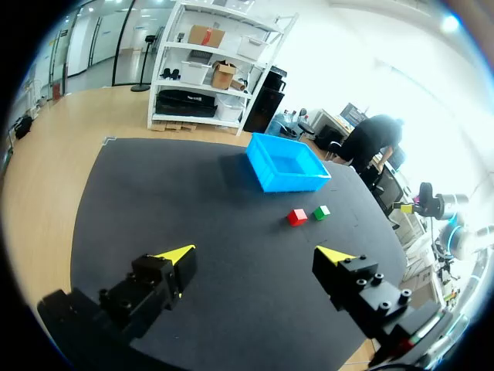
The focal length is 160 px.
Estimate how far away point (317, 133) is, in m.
2.802
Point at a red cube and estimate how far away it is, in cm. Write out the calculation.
Position in the image: (297, 217)
Edge pixels: (287, 220), (306, 214)
Apparent size = √((306 − 287)² + (220 − 214)²) = 20 px
Real size ≈ 4.6 cm
Distance = focal length × real size / apparent size = 160 × 4.6 / 20 = 36.8 cm
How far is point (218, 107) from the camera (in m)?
1.720
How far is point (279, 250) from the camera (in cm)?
31.2
